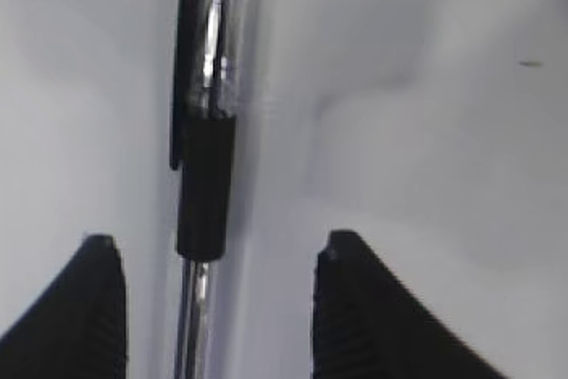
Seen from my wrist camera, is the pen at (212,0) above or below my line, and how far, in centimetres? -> up: 2.6
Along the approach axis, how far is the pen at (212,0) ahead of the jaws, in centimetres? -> 4.6
